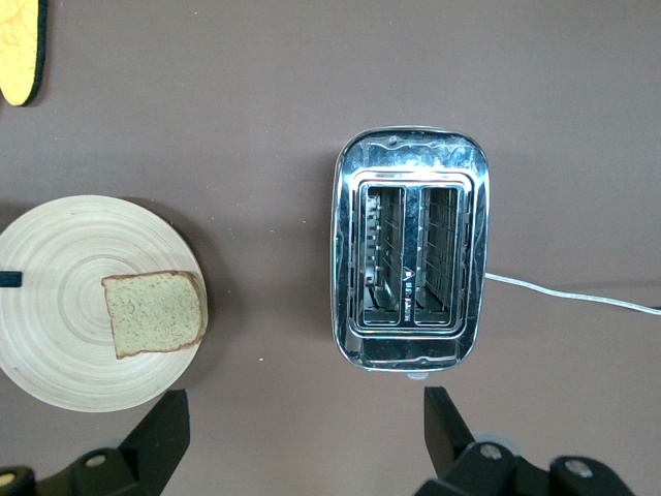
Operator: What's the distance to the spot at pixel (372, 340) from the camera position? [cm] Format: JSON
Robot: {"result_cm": 41.0}
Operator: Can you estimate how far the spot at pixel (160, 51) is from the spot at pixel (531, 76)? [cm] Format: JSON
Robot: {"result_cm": 50.6}
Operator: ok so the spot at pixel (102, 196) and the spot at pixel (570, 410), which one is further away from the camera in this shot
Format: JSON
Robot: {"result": "spot at pixel (570, 410)"}
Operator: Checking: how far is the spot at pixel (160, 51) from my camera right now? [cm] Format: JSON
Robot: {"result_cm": 53.7}
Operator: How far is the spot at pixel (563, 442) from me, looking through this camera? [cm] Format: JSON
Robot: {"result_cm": 62.8}
